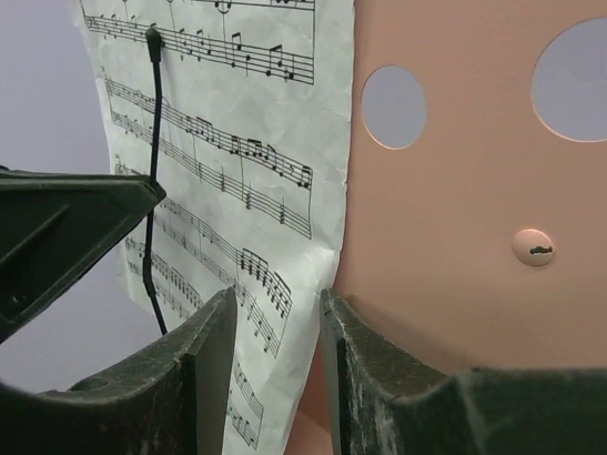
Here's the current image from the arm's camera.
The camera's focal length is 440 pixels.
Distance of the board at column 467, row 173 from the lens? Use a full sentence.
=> The scene depth at the board at column 467, row 173 is 10 centimetres.
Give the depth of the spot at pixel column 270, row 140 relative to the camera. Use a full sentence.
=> The distance between the lens and the spot at pixel column 270, row 140 is 15 centimetres.
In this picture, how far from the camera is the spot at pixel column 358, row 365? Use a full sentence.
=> The depth of the spot at pixel column 358, row 365 is 8 centimetres.
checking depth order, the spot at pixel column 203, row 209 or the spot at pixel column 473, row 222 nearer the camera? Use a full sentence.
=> Between the spot at pixel column 203, row 209 and the spot at pixel column 473, row 222, the one closer to the camera is the spot at pixel column 473, row 222.
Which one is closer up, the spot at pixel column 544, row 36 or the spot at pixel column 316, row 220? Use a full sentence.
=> Between the spot at pixel column 544, row 36 and the spot at pixel column 316, row 220, the one that comes first in depth is the spot at pixel column 544, row 36.
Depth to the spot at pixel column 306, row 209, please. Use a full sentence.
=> Measured from the camera, the spot at pixel column 306, row 209 is 14 centimetres away.
